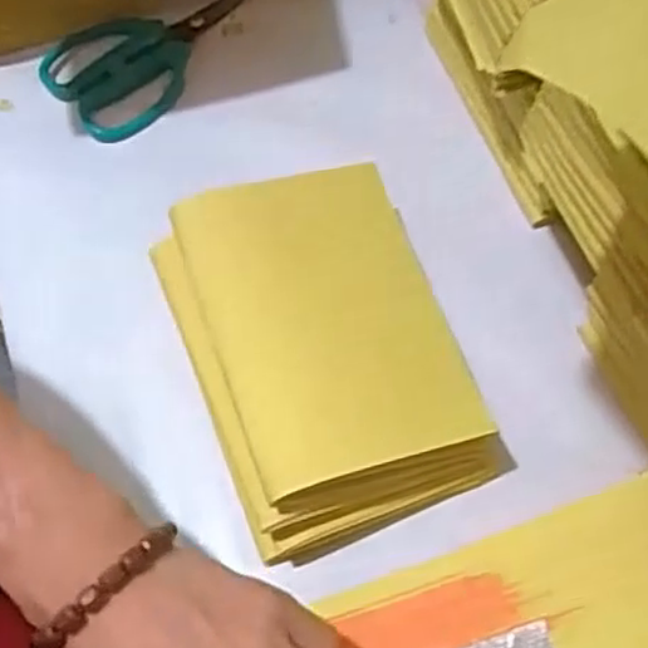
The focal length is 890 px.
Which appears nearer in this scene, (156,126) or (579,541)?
(579,541)

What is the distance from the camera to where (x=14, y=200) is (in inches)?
22.32

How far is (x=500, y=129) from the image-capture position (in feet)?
1.757

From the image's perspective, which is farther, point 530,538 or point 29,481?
point 530,538

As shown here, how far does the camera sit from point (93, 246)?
58.6 cm

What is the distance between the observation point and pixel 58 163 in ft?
1.867

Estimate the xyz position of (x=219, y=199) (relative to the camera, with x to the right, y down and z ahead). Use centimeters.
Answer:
(-5.3, -6.3, 44.9)

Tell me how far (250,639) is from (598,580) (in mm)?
151

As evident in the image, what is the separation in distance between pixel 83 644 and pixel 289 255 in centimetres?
21.7

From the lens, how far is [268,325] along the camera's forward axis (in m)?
0.434

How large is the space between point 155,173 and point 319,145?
0.109 m

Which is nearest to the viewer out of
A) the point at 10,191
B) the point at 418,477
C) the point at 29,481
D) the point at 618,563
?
the point at 29,481

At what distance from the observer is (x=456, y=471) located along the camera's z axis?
424 millimetres

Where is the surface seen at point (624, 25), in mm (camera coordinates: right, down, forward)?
(103, -102, 308)

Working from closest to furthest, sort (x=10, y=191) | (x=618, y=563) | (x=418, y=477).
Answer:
(x=618, y=563) < (x=418, y=477) < (x=10, y=191)

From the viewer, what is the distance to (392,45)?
0.567 m

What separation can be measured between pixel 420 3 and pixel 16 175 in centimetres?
28.1

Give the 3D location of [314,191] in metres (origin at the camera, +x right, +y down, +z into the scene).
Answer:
(-0.005, -0.067, 0.454)

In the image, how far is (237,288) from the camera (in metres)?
0.440

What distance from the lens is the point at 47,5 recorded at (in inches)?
22.10

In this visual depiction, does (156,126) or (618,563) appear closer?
(618,563)

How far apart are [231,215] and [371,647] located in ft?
0.713

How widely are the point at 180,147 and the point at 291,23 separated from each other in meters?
0.111
